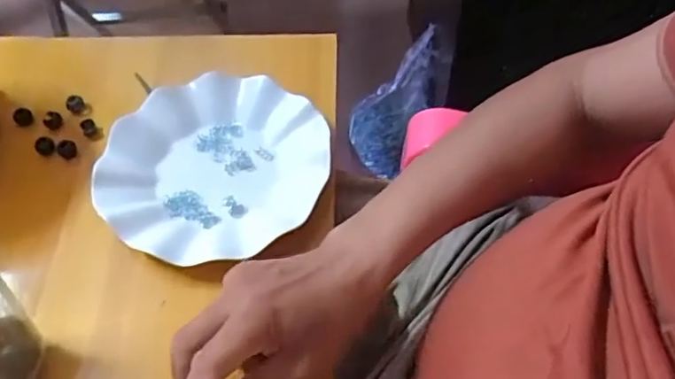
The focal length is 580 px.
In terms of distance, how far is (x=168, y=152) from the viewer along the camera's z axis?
50.2cm

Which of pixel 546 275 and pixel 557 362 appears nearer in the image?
pixel 557 362

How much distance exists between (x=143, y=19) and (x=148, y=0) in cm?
8.4

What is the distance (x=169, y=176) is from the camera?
48.6 cm

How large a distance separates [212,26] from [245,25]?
81 millimetres

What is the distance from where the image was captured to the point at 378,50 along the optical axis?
1.531m

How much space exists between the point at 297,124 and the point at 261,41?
13.9cm

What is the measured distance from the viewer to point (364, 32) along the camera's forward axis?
4.864 ft

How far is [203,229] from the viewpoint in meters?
0.455

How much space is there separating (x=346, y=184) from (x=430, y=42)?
534 mm

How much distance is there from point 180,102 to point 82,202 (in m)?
0.120

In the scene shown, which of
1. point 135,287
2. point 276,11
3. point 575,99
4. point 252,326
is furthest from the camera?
point 276,11

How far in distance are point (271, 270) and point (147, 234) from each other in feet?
0.408

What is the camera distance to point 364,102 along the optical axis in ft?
3.584

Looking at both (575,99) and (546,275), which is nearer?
(546,275)

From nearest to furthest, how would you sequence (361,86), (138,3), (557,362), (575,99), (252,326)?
1. (557,362)
2. (252,326)
3. (575,99)
4. (138,3)
5. (361,86)

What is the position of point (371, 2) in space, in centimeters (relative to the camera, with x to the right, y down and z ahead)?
(8.5, -46.5, 144.8)

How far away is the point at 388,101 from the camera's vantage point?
1.064 meters

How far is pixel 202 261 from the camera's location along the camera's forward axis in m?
0.425

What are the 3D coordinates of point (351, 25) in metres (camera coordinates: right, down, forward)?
(0.034, -0.411, 1.457)

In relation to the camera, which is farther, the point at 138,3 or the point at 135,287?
the point at 138,3

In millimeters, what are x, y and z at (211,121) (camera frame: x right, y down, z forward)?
(-112, -60, 516)

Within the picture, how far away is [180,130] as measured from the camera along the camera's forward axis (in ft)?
1.678
